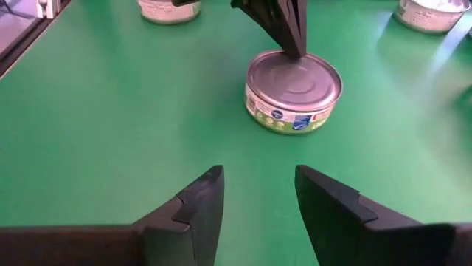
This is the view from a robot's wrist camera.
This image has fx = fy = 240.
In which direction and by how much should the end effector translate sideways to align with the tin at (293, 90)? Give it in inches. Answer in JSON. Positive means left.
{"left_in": -1.4}

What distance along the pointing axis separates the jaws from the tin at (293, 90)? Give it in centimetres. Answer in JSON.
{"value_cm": 11.1}

